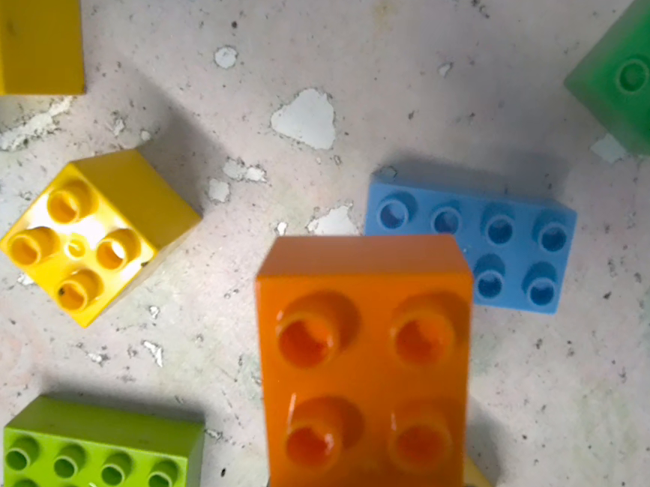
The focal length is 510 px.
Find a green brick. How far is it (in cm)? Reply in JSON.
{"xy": [100, 466], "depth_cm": 17.4}
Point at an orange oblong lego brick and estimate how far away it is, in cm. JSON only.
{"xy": [365, 304], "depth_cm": 7.2}
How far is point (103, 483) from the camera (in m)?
0.171
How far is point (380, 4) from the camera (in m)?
0.158
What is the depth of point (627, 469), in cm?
19.2
